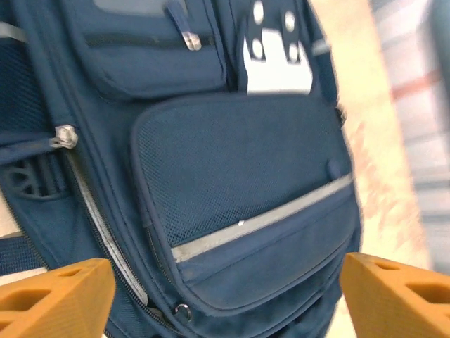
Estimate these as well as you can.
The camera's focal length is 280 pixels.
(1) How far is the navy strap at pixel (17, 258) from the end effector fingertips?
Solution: It's 0.165 m.
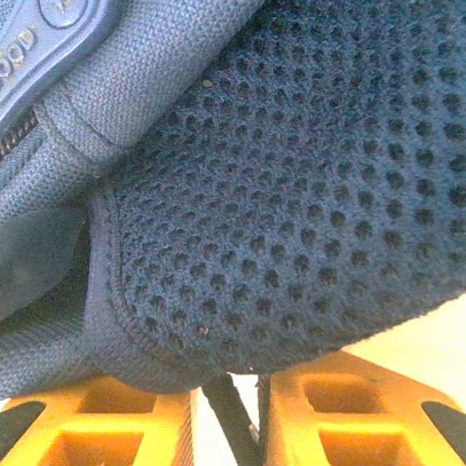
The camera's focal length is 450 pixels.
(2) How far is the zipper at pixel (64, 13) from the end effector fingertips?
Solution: It's 0.070 m.
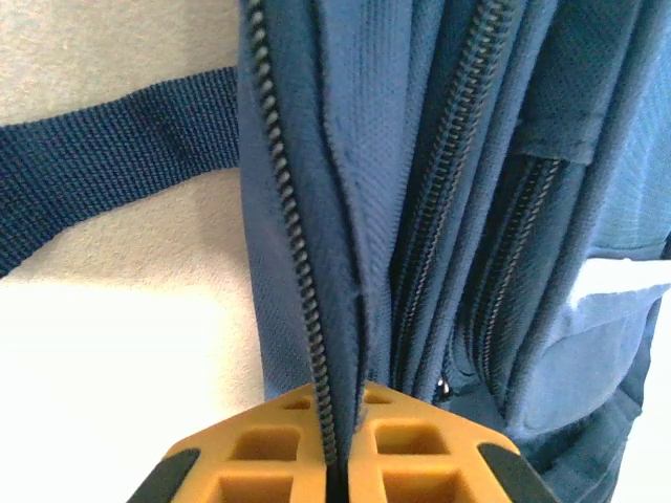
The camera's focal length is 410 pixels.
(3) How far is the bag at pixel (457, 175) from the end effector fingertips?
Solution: It's 0.057 m.
